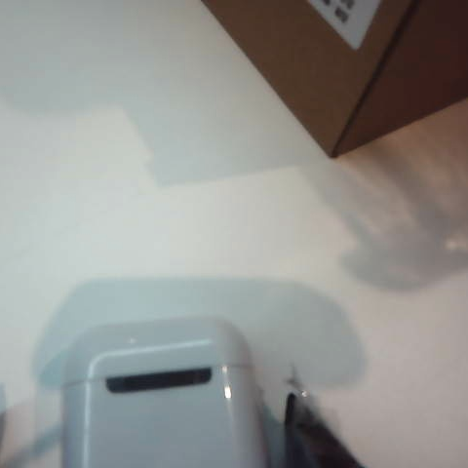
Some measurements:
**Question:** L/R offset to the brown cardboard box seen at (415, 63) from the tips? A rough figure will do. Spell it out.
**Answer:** three inches right

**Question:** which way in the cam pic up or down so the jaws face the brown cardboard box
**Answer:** up

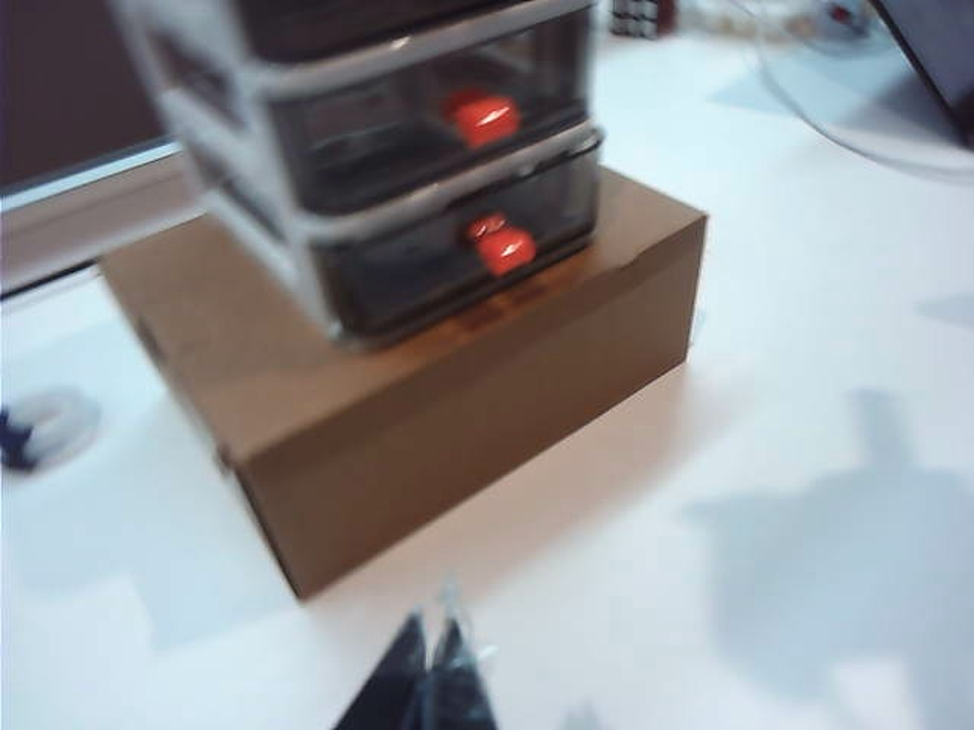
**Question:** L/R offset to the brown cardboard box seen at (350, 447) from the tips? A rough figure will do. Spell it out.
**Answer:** two inches left

